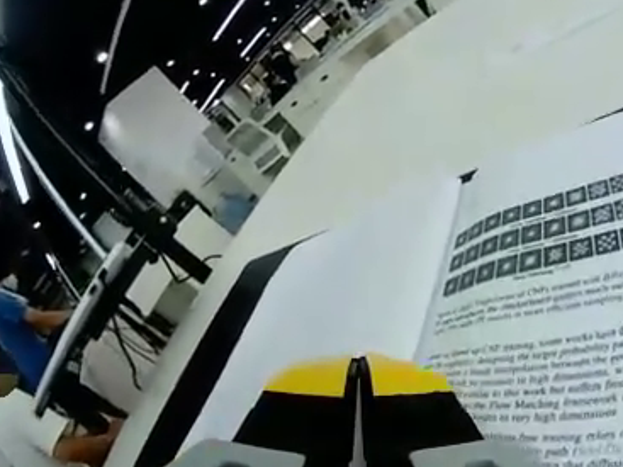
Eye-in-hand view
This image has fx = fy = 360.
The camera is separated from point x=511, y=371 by 9.2 centimeters.
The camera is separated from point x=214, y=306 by 42.1 centimeters.
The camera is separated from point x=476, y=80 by 28.2 centimeters.
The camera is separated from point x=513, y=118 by 19.5 centimeters.
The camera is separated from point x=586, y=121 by 13.6 centimeters.
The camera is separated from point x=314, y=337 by 20.1 centimeters.
